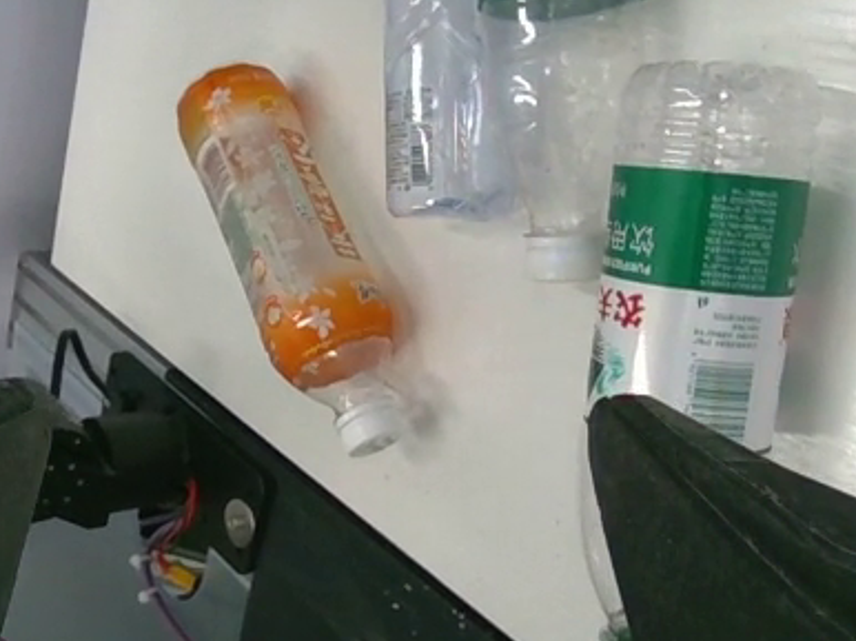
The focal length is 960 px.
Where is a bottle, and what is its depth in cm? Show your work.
Location: (313, 287)
Opposite edges: (244, 284), (348, 234)
Size in pixels = √((348 − 244)² + (284 − 234)²) = 115 px
True size ≈ 5.7 cm
Distance from the camera = focal length × true size / size in pixels = 960 × 5.7 / 115 = 47.6 cm
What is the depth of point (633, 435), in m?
0.127
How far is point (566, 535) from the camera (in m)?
0.411
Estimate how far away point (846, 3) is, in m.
0.321
